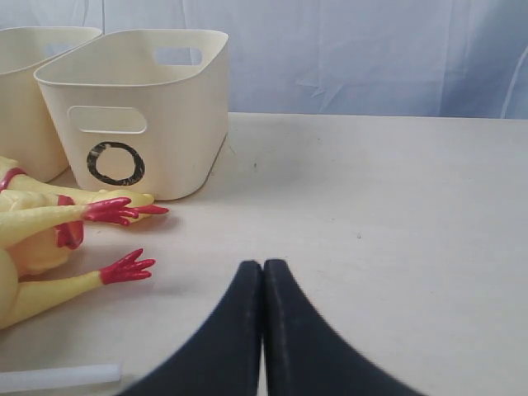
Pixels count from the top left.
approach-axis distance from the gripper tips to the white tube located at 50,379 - 11.5 centimeters
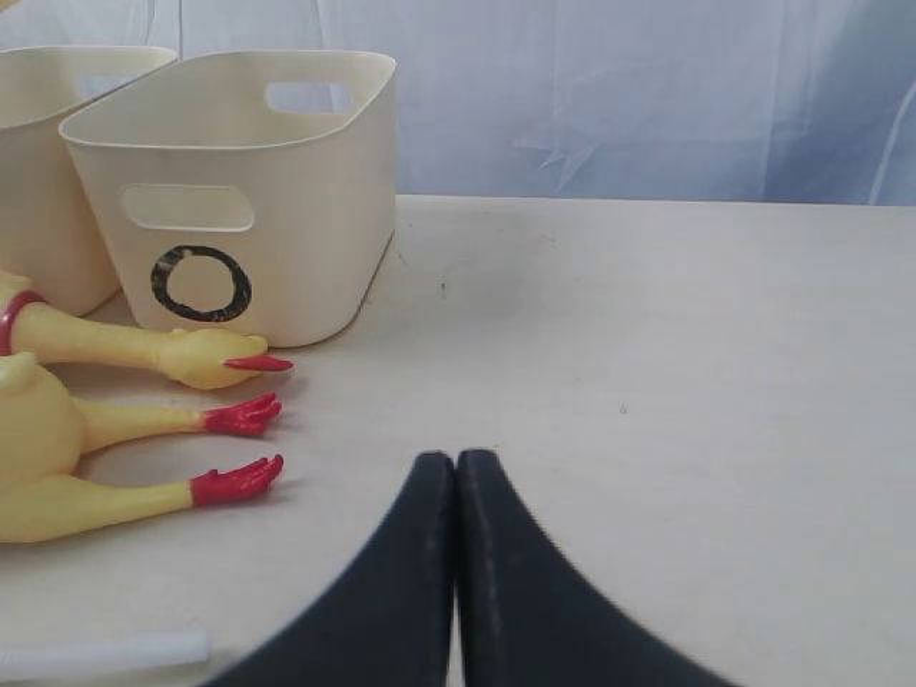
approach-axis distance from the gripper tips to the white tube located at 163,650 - 12.2 centimeters
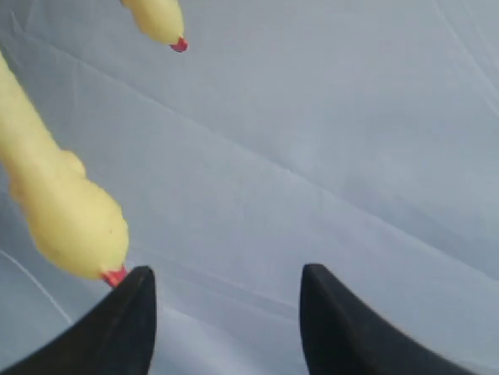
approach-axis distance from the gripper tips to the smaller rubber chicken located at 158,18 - 24.0 centimeters
